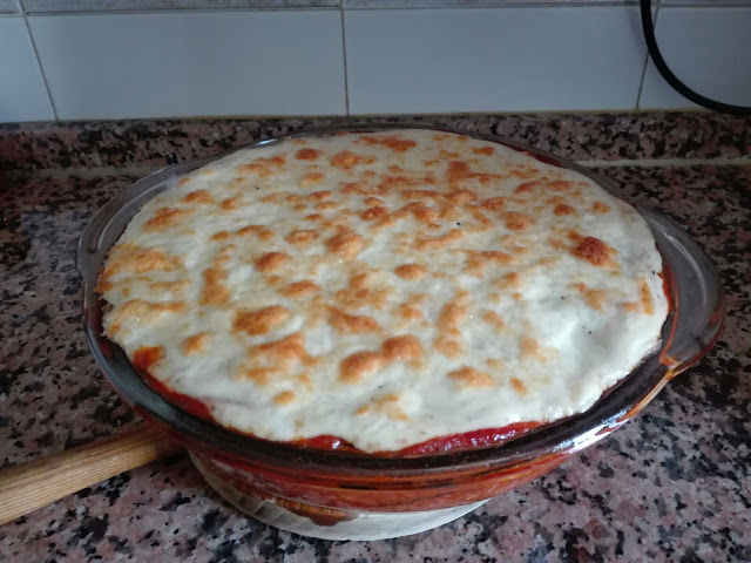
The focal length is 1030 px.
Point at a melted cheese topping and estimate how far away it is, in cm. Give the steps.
Position in the image: (385, 290)
Edges: (99, 285), (662, 290)
Size in the image = √((662 − 99)² + (290 − 285)²) = 563 px
True size ≈ 25.3 cm
Depth = focal length × true size / size in the image = 1030 × 25.3 / 563 = 46.3 cm
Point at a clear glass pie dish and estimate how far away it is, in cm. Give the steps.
Position in the image: (396, 481)
Edges: (147, 420), (710, 345)
Size in the image = √((710 − 147)² + (420 − 345)²) = 568 px
True size ≈ 23.3 cm
Depth = focal length × true size / size in the image = 1030 × 23.3 / 568 = 42.3 cm
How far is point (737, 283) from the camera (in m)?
0.611
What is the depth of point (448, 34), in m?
0.669
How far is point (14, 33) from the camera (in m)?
0.671
